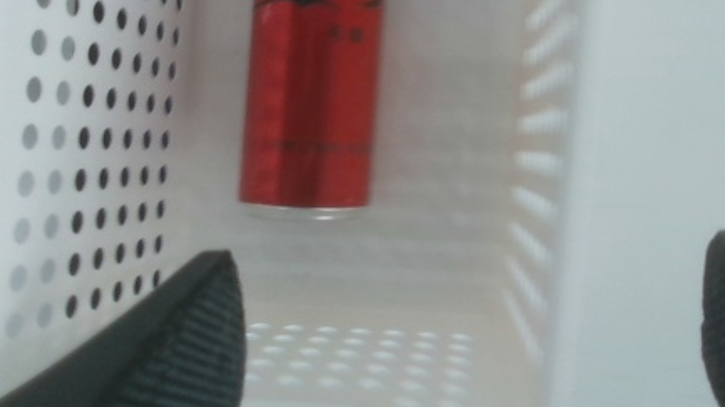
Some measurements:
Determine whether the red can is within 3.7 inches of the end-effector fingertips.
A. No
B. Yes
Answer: A
